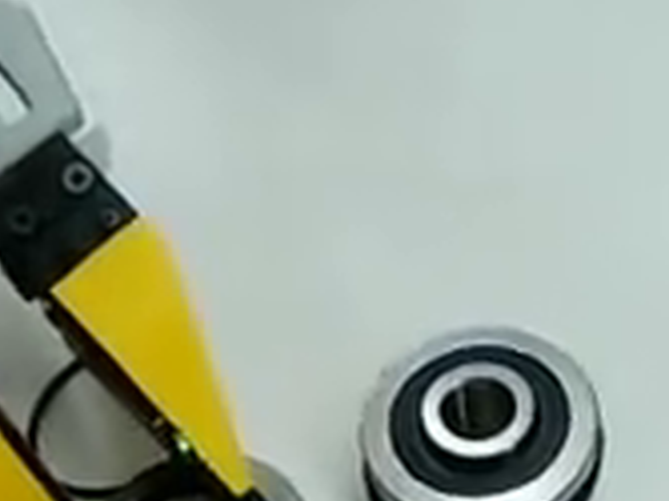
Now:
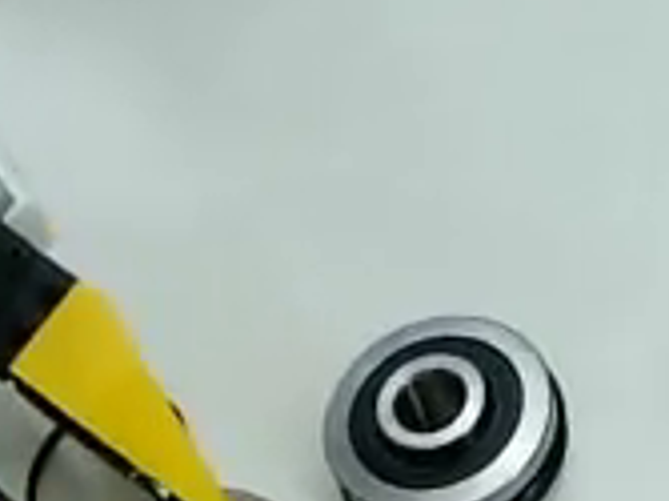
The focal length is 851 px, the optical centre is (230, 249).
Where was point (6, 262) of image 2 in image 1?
[65, 180]
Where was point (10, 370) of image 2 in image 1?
[49, 291]
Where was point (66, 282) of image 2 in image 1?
[125, 214]
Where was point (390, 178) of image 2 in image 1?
[452, 176]
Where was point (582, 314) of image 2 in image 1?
[629, 347]
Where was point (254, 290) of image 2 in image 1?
[299, 261]
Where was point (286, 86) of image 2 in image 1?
[355, 64]
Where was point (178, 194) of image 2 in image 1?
[230, 151]
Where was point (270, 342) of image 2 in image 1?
[309, 316]
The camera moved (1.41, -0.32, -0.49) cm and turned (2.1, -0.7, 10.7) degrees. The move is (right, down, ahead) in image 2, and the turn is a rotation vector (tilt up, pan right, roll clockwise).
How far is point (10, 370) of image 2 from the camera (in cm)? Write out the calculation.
Same point in image 1: (49, 291)
Lens distortion: too large to triangulate
Depth ≈ 14.2 cm
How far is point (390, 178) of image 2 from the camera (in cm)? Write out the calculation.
Same point in image 1: (452, 176)
Lens distortion: small
Without the rotation = (452, 176) rotated by (-2.1, 0.7, -10.7) degrees = (448, 166)
Shift in x = 448 - 390 = 58 px
Pixels from centre = 448 - 230 = 218 px
Depth = (focal length * move right - pixels from centre * move ahead) / shift = (851 * 1.41 - 218 * (-0.49)) / 58 = (1199.91 - (-106.82)) / 58 = 1306.73 / 58 = 22.5 cm
